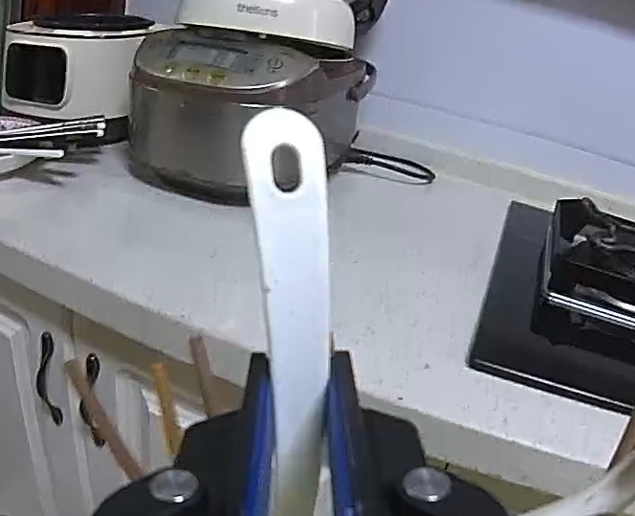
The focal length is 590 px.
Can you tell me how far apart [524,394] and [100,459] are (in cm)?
47.2

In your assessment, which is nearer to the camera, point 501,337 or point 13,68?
point 501,337

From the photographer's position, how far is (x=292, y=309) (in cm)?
11.1

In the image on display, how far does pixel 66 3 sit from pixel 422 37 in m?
0.69

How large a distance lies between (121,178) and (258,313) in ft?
1.08

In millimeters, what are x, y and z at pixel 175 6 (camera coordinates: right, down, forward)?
(-265, -469, 1010)

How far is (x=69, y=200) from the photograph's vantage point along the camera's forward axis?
2.044 feet

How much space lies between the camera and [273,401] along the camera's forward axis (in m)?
0.11

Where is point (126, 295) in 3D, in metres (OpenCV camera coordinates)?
(-0.159, 0.032, 0.476)

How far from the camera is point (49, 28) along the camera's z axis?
0.74 meters

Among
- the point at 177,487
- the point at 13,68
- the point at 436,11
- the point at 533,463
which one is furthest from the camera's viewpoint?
the point at 436,11

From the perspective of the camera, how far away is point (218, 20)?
0.61 m

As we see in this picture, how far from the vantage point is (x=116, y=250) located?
1.770ft

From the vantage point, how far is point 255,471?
0.09 m

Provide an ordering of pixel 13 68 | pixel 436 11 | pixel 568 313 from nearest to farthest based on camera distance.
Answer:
pixel 568 313
pixel 13 68
pixel 436 11

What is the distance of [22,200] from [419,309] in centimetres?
44.3

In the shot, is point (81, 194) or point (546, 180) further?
point (546, 180)

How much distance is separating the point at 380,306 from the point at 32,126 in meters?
0.52

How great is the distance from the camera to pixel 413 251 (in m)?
0.64

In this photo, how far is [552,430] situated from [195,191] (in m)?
0.47

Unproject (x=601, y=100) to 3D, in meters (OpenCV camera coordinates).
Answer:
(0.435, -0.235, 0.804)

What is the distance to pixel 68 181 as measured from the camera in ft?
2.20

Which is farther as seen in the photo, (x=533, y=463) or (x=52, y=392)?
(x=52, y=392)
